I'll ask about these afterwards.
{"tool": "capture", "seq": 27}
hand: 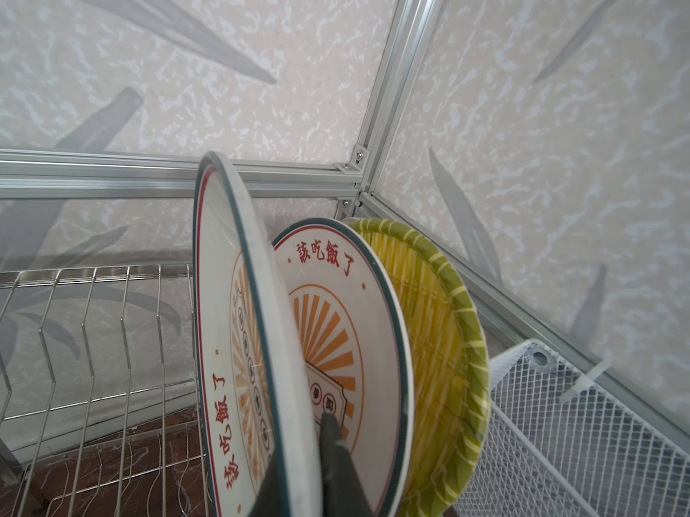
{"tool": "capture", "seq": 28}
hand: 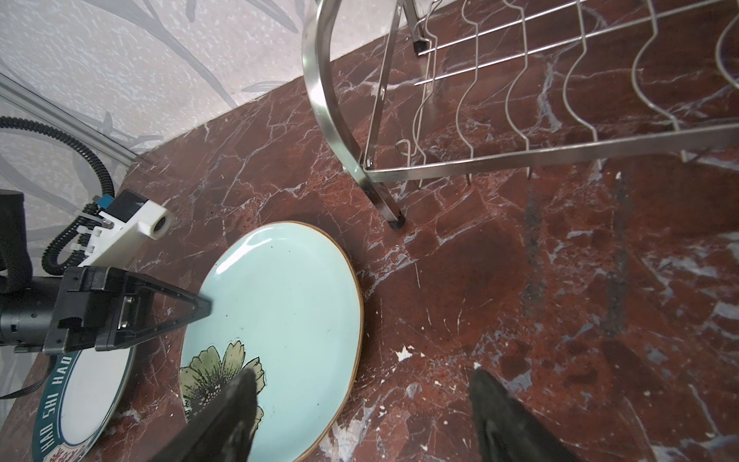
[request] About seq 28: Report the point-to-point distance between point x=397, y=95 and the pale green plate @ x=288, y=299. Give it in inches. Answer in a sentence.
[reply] In the real scene, point x=397, y=95 and the pale green plate @ x=288, y=299 are separated by 10.0 inches, point to point.
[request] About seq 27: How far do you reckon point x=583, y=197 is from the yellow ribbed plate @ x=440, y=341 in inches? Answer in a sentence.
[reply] The 3D distance between point x=583, y=197 and the yellow ribbed plate @ x=440, y=341 comes to 7.2 inches.
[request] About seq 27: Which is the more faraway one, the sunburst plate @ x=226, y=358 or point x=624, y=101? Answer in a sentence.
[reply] Looking at the sunburst plate @ x=226, y=358 and point x=624, y=101, the one further back is point x=624, y=101.
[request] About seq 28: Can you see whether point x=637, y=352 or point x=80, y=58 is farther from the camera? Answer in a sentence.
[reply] Between point x=637, y=352 and point x=80, y=58, the more distant from the lens is point x=80, y=58.
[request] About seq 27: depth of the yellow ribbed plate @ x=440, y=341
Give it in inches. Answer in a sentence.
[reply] The picture puts the yellow ribbed plate @ x=440, y=341 at a depth of 6.5 inches.
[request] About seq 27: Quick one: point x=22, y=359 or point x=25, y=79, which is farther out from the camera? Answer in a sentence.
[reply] Comparing point x=22, y=359 and point x=25, y=79, the more distant object is point x=22, y=359.
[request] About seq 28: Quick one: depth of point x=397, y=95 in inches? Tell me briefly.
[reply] In camera coordinates, point x=397, y=95 has a depth of 12.4 inches.
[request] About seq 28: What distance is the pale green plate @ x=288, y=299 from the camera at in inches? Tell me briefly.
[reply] The depth of the pale green plate @ x=288, y=299 is 10.2 inches.
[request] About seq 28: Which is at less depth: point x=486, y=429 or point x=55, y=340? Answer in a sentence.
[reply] Of point x=486, y=429 and point x=55, y=340, the lower depth value goes to point x=486, y=429.
